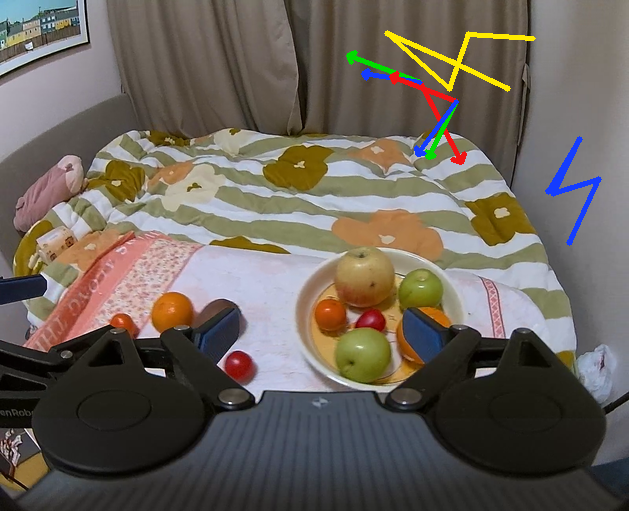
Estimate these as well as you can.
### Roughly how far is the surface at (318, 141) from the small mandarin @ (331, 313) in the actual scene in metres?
Looks like 1.052 meters.

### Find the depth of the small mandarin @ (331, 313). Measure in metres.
Roughly 0.312 meters from the viewpoint.

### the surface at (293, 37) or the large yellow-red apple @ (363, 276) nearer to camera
The large yellow-red apple @ (363, 276).

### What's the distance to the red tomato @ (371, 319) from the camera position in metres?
It's roughly 0.308 meters from the lens.

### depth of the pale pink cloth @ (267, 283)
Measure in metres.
Looks like 0.399 meters.

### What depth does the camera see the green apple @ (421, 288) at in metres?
That's 0.310 meters.

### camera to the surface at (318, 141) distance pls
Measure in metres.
Close to 1.226 meters.

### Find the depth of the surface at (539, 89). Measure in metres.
Looks like 0.827 meters.

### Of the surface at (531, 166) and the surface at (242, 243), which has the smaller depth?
That's the surface at (242, 243).

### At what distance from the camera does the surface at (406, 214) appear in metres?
Maybe 0.784 meters.

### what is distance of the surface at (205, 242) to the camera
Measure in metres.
It's 0.790 meters away.

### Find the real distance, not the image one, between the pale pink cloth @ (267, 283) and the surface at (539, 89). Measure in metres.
It comes to 1.275 meters.

